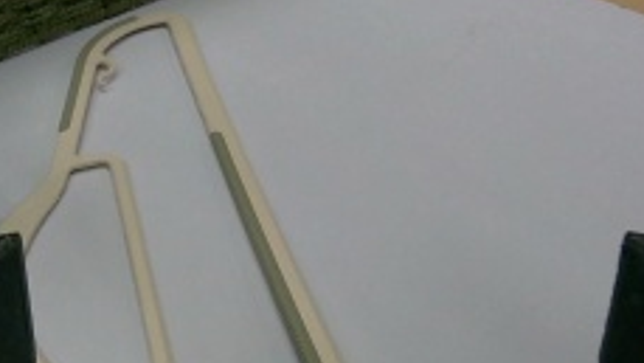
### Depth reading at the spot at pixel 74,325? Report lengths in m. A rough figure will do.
Somewhere near 0.22 m.

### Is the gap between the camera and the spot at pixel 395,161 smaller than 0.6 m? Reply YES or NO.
YES

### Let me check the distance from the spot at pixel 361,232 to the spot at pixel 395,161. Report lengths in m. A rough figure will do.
0.05 m or so.

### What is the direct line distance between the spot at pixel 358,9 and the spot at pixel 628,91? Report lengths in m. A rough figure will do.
I get 0.17 m.

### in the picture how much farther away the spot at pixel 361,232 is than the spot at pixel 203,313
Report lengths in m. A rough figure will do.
Around 0.04 m, I think.

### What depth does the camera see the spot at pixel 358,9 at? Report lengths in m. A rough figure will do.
It's about 0.41 m away.

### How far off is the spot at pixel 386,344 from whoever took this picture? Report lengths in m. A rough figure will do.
Roughly 0.22 m.

